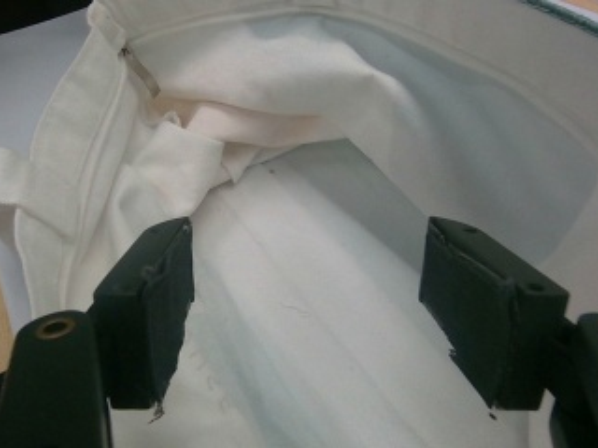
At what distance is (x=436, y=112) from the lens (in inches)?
7.40

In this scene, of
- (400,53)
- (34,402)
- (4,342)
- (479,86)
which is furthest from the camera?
(4,342)

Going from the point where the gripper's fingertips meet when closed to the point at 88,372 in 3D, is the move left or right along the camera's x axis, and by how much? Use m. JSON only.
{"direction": "left", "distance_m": 0.032}

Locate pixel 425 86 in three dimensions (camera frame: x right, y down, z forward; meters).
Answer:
(0.058, -0.063, 0.190)

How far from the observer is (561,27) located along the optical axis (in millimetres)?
131

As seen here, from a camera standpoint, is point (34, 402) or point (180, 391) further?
point (180, 391)

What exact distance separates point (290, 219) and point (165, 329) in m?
0.17

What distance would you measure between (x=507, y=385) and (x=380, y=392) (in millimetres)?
117

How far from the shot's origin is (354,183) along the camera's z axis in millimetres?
259

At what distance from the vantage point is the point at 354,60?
0.20m

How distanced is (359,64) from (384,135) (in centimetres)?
3.6

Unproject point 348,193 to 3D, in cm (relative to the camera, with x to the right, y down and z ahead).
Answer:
(3.0, -1.9, 25.5)

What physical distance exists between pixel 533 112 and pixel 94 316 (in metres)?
0.16

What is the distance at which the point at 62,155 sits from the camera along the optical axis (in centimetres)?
17.9

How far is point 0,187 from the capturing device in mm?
145

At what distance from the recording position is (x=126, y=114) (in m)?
0.22

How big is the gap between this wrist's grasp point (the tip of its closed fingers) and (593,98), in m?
0.10

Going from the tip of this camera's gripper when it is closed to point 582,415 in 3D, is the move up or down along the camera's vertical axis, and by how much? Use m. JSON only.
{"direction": "down", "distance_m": 0.023}

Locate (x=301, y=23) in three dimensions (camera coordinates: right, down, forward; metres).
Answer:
(0.001, -0.106, 0.214)

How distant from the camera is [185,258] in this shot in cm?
9.5

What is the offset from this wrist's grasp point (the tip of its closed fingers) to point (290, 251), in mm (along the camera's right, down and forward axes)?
(-7, 9, 118)

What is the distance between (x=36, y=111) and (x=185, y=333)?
261mm

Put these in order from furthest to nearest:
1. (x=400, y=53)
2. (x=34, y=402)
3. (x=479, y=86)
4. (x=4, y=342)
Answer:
(x=4, y=342) → (x=400, y=53) → (x=479, y=86) → (x=34, y=402)

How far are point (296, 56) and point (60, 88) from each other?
115mm

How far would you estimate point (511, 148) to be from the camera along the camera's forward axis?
178 millimetres

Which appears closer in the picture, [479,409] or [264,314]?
[479,409]

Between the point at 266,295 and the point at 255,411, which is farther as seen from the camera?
the point at 266,295
